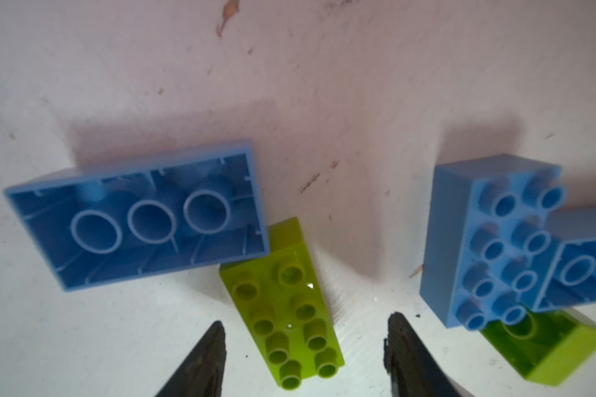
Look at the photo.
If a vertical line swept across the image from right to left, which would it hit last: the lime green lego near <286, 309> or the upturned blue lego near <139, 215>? the upturned blue lego
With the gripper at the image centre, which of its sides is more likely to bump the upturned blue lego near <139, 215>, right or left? left
